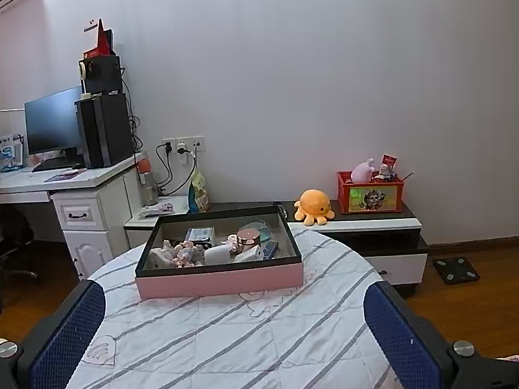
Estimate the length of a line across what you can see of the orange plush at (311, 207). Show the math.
True span: about 17.1 cm
Opposite edges: (295, 209), (330, 206)
Apparent span = sqrt((330 - 295)^2 + (209 - 206)^2) = 35 px
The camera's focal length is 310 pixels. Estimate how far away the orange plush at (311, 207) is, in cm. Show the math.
Depth = focal length * true span / apparent span = 310 * 17.1 / 35 = 151.5 cm
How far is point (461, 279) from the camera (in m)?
1.359
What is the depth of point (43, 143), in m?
1.732
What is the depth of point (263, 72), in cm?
154.0
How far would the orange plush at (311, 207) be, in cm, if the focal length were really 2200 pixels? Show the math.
Depth = focal length * true span / apparent span = 2200 * 17.1 / 35 = 1074.9 cm
